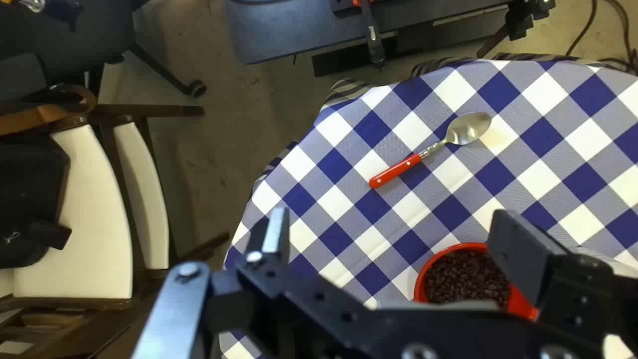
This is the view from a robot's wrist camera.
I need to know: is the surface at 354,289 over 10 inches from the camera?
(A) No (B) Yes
(B)
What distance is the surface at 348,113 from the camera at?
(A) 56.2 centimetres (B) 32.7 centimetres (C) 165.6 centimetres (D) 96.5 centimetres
(A)
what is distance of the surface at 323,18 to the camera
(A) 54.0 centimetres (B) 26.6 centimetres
(A)
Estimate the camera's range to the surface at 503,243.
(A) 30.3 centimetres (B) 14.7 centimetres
(B)
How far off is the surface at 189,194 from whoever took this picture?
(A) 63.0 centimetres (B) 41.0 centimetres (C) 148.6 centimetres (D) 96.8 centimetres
(C)
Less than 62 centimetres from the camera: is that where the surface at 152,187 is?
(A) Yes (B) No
(B)
